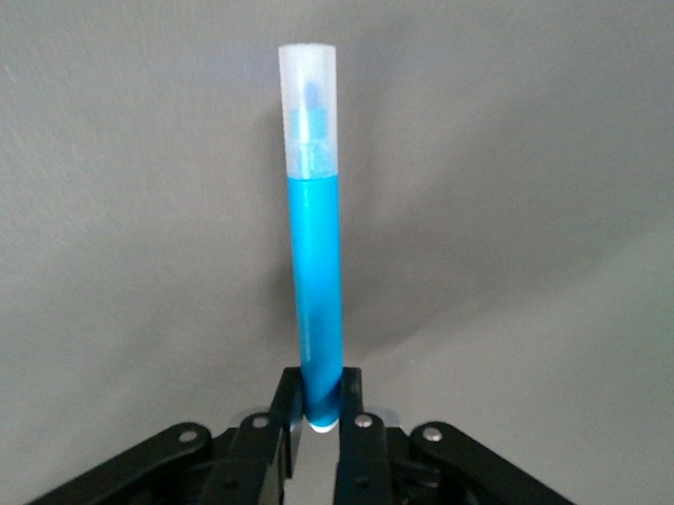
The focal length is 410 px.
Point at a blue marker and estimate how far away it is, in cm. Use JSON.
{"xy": [308, 63], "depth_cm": 10.6}
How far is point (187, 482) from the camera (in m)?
0.106
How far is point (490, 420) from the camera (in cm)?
23.5
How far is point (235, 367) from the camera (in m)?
0.189
